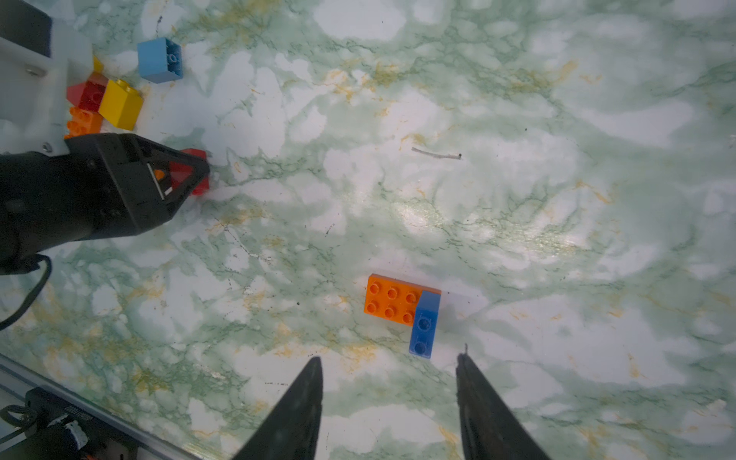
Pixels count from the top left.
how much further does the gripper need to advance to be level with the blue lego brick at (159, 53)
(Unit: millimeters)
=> ~238mm
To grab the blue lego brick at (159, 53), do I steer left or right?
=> left
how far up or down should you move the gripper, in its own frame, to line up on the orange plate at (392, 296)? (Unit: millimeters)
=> 59mm down
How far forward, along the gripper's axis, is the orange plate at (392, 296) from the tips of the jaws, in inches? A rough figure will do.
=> ~4in
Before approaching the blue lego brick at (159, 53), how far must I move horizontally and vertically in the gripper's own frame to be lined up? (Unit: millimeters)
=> 231mm left / 117mm up
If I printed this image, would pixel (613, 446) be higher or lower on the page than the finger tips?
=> lower
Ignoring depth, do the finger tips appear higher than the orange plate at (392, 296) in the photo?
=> no
